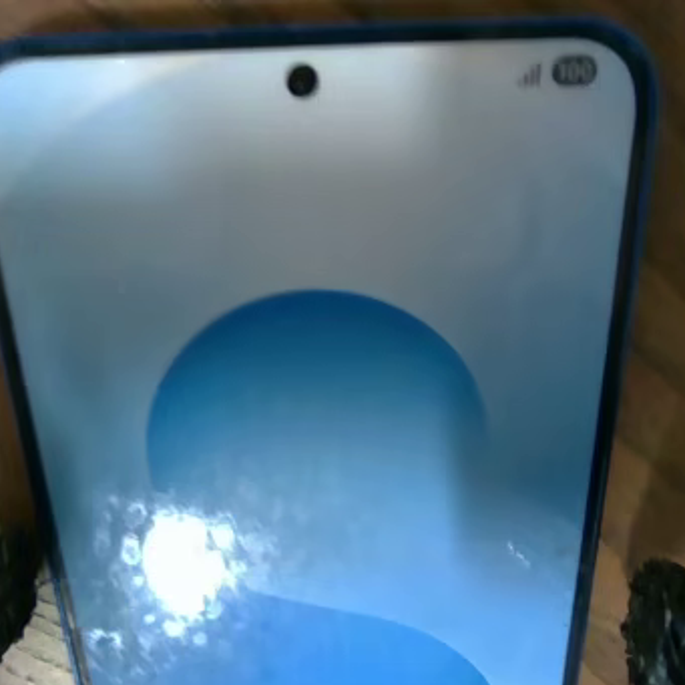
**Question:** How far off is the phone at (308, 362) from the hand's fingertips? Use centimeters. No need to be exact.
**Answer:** 4

